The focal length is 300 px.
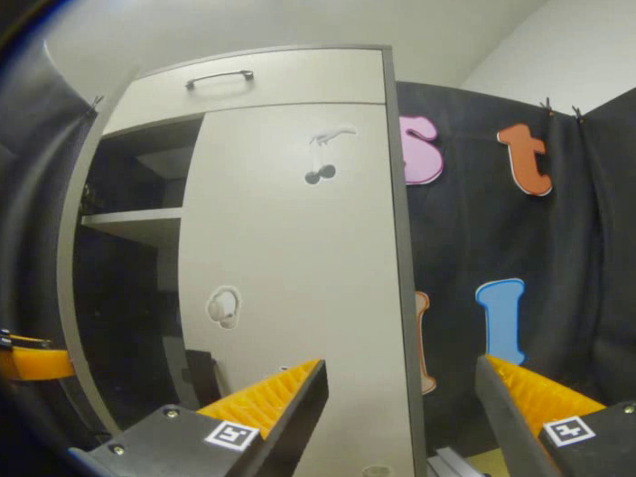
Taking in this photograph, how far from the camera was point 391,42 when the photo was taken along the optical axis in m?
1.49

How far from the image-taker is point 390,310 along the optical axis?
287 millimetres

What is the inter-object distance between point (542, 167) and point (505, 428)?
0.89 meters

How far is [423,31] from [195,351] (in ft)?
6.95

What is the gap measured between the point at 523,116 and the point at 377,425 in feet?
3.41

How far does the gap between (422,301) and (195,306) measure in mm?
498

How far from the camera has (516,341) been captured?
0.57 meters

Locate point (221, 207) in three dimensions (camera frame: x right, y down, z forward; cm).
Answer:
(-11.4, -4.0, 32.5)

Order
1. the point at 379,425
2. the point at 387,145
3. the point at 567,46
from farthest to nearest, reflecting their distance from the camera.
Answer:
the point at 567,46
the point at 387,145
the point at 379,425

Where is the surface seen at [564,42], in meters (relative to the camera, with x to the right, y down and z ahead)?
(1.112, -1.174, 0.726)

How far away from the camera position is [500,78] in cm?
131.1

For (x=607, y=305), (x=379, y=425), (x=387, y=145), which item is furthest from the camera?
(x=607, y=305)

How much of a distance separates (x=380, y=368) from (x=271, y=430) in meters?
0.22

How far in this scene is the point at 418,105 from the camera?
2.350 feet

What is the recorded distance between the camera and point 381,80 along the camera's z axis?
0.36m

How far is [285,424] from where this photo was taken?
0.297ft

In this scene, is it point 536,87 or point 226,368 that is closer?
point 226,368

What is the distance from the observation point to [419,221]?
25.58 inches

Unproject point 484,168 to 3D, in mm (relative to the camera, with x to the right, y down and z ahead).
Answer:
(437, -221, 659)

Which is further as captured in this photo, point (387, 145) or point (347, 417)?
point (387, 145)

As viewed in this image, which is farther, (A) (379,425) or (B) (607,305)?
(B) (607,305)

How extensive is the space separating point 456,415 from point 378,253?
63.1 centimetres

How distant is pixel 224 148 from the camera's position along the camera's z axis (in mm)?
342
